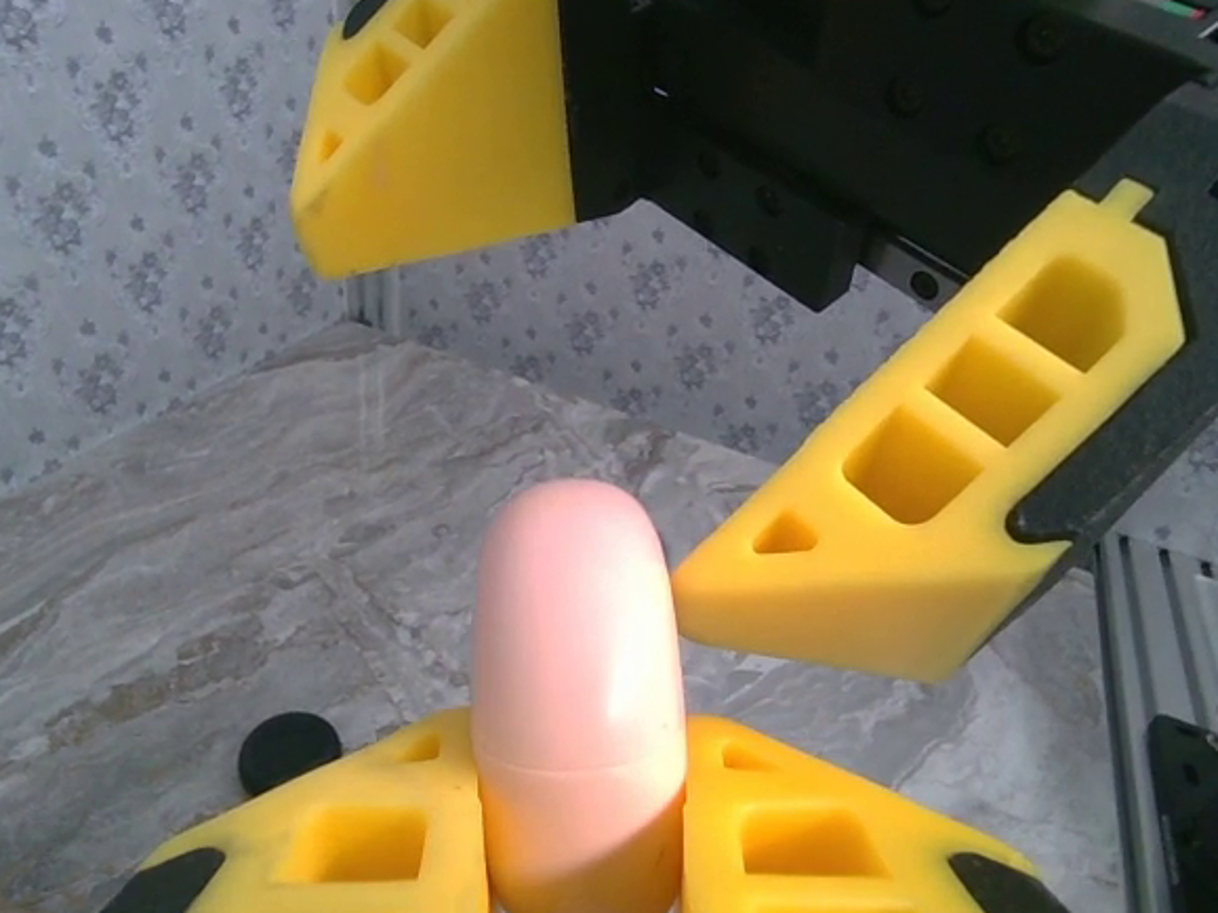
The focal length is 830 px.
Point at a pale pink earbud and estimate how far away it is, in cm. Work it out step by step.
Pixel: (577, 676)
Opposite edges: (472, 714), (682, 714)
Size in pixels = 682 − 472 = 210 px
True size ≈ 1.9 cm
Distance = focal length × true size / size in pixels = 830 × 1.9 / 210 = 7.5 cm
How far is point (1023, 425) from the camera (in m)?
0.088
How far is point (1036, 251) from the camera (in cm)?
8.8
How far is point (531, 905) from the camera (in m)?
0.072
